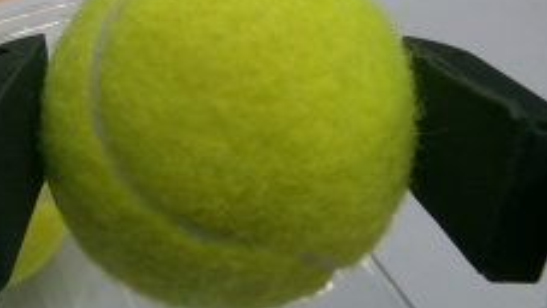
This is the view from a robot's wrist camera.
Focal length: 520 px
What's the as-the-crow-flies distance from the spot at pixel 251,304 to the spot at pixel 119,37 in cm?
5.2 centimetres or so.

What's the distance from my viewpoint to the spot at pixel 179,193 in cm?
Its depth is about 8.3 centimetres.

need distance the spot at pixel 153,63 to the spot at pixel 181,179
(Unit: cm)
About 1.9 centimetres, straight-line.

Straight-line distance, the spot at pixel 321,222 to the spot at pixel 287,220 in cm?
They're about 0.6 centimetres apart.

Distance of the spot at pixel 181,179 from the lens in cm?
Somewhere near 8.2 centimetres.

Distance of the spot at pixel 321,222 from camera < 20 centimetres? (Y/N)
Y

